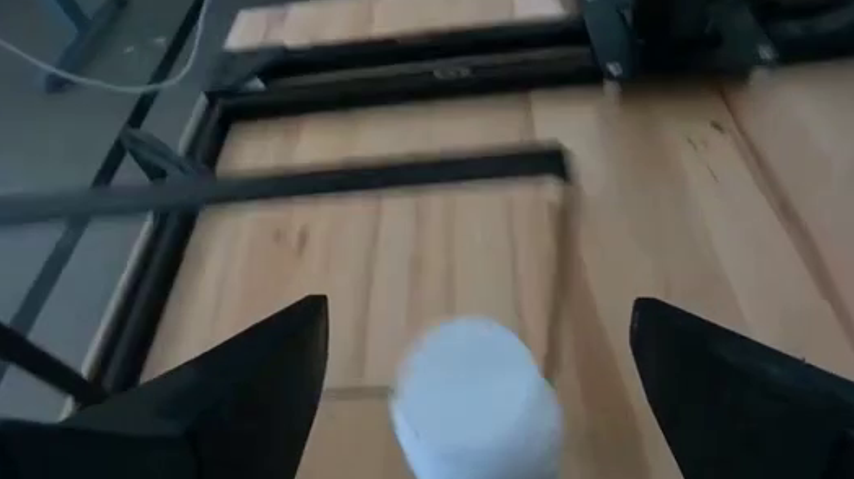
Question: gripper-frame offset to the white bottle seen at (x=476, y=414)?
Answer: Left 0.1 inches, then down 1.5 inches, then forward 0.7 inches.

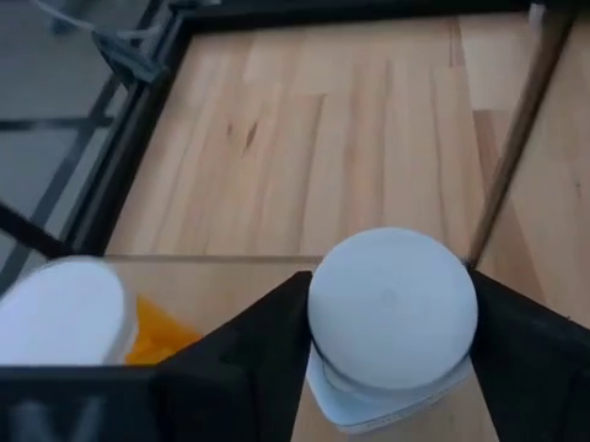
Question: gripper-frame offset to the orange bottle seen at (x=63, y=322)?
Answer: Left 3.5 inches, then down 0.2 inches, then back 0.2 inches.

